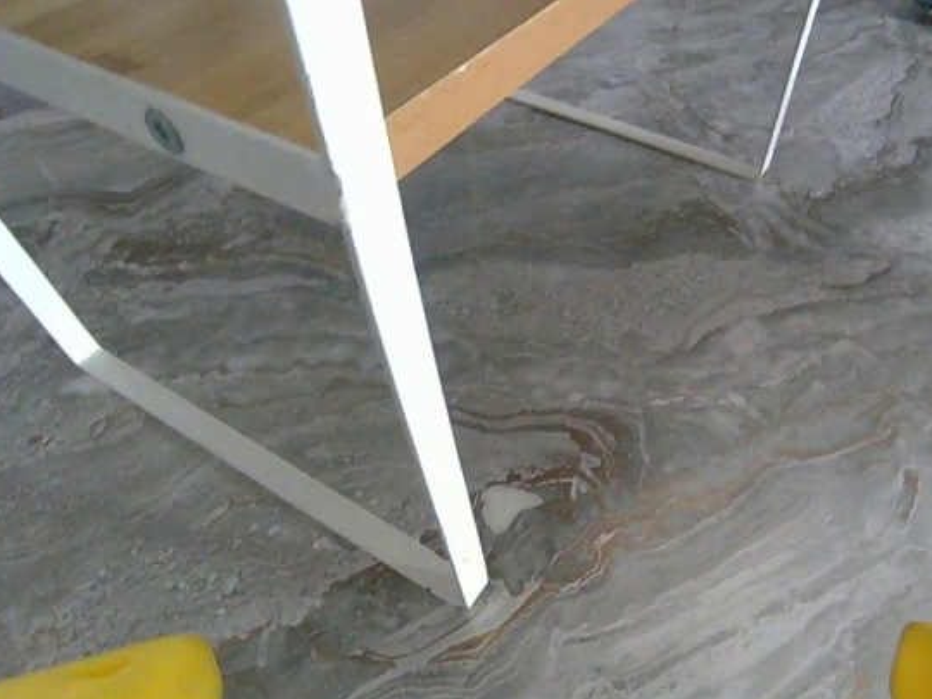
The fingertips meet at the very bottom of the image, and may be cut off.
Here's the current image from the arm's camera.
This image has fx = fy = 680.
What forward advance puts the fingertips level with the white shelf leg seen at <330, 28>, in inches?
1.0

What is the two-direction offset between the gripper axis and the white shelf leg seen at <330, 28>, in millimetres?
27 left, 79 up

